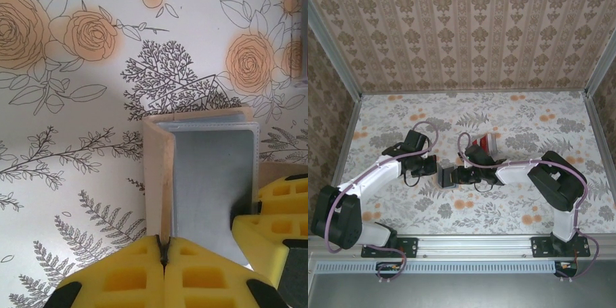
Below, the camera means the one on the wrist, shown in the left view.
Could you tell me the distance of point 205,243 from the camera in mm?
162

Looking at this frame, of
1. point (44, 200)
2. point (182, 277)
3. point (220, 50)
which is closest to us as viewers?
point (182, 277)

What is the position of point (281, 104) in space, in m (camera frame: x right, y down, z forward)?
(0.094, -0.037, 0.192)

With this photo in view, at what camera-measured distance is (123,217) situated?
0.17 meters

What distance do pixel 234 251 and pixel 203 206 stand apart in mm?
39

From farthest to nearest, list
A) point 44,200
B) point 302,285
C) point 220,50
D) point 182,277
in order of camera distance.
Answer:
point 220,50
point 44,200
point 302,285
point 182,277

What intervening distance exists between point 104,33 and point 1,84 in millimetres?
60

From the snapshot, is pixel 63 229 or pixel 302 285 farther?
pixel 63 229

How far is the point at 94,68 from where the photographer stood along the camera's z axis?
14.7 cm

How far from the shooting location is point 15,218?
14.4cm

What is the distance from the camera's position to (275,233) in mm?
139

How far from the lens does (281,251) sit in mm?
120

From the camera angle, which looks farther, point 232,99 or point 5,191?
point 232,99

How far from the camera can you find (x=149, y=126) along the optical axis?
13.7 cm

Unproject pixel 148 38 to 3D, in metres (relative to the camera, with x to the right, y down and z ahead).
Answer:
(-0.003, -0.068, 0.154)

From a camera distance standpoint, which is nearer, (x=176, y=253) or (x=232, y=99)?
(x=176, y=253)

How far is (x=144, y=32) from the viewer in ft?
0.50

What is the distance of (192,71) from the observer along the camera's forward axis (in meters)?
0.17

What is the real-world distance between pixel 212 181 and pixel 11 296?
5.20 inches

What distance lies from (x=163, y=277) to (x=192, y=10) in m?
0.15

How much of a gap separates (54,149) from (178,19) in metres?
0.11

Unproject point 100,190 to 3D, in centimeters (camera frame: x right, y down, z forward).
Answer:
(-3.2, 2.2, 15.8)

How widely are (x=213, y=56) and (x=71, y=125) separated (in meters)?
0.10
